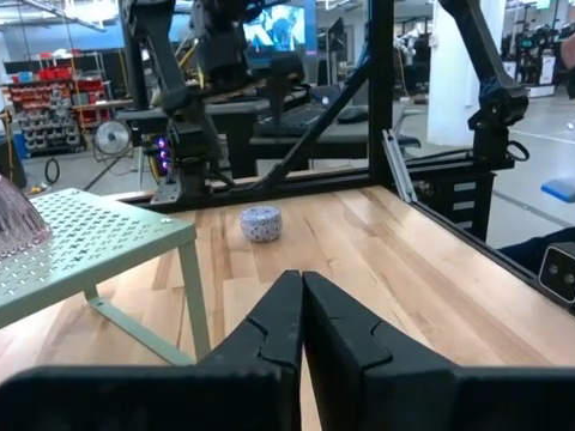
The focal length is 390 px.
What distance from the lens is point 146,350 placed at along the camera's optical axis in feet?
1.165

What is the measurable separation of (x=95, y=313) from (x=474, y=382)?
1.494 ft

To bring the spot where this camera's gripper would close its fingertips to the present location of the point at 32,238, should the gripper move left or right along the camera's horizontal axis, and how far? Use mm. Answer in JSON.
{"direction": "left", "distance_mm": 183}

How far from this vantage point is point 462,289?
0.417m

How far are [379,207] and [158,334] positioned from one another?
41.6cm

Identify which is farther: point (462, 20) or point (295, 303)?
point (462, 20)

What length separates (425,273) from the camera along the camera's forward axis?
450 millimetres

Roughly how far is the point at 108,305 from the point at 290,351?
1.383ft

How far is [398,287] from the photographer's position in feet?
1.401

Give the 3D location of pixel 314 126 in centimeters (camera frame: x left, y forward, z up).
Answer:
(-4.7, 70.2, 16.0)

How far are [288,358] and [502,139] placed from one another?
853 millimetres

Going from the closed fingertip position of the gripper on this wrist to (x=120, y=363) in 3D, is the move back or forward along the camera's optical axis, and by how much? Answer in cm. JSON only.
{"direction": "forward", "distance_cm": 23.0}

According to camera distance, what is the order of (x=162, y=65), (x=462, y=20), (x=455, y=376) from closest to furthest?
(x=455, y=376) < (x=162, y=65) < (x=462, y=20)

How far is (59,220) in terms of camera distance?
11.65 inches

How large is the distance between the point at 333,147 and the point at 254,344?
0.918 m

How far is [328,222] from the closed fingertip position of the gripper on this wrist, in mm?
510

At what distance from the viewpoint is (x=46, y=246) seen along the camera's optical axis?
254 mm

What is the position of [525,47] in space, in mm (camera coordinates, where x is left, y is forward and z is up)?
(-2394, 4037, 1699)

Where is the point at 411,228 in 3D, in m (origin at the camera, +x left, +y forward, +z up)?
(-0.178, 0.570, -0.018)

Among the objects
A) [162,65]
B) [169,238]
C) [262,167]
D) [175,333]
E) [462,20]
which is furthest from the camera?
[262,167]

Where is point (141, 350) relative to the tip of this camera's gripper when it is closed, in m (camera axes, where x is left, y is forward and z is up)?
(0.141, 0.246, -0.107)

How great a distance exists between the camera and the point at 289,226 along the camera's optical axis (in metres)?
0.608

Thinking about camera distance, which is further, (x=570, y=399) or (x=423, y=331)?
(x=423, y=331)

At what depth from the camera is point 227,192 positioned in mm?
734

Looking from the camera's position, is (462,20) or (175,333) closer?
(175,333)

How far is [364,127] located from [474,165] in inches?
11.14

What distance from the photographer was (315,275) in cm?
10.3
